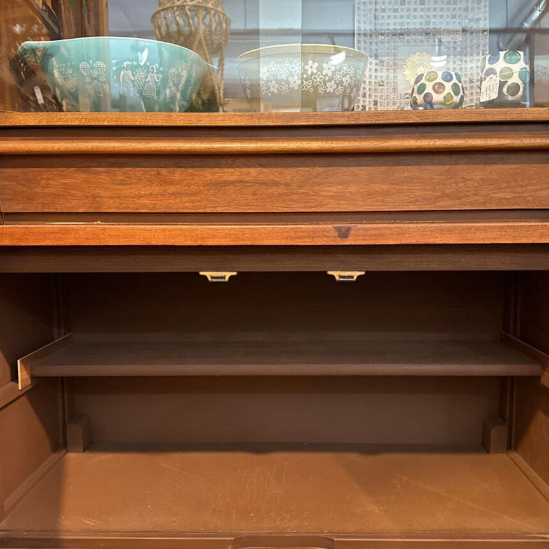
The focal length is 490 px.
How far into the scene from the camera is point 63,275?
1170 millimetres

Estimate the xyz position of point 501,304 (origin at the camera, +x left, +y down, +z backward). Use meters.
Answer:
(-0.53, 0.07, -1.14)

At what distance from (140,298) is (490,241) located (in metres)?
0.78

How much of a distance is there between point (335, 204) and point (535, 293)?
1.61 feet

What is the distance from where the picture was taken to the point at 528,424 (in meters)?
1.03

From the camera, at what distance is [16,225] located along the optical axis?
2.56 feet

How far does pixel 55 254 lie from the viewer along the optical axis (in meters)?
0.80

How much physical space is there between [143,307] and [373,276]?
1.79 ft

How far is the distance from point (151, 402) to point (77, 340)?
9.1 inches

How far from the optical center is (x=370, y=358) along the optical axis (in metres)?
0.97

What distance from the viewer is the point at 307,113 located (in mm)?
835

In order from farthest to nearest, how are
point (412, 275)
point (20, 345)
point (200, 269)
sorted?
point (412, 275) > point (20, 345) > point (200, 269)

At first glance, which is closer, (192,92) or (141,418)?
(192,92)

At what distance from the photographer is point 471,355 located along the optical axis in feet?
3.28

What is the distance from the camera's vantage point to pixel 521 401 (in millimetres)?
1078

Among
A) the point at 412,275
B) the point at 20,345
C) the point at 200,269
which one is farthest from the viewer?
the point at 412,275

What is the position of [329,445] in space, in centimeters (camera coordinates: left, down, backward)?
(-13, 41, -116)

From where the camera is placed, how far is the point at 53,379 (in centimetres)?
112

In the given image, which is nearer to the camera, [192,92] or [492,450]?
[192,92]

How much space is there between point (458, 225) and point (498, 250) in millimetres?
86

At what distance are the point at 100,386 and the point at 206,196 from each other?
24.0 inches

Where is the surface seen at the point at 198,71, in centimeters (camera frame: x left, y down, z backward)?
(14, -37, -92)
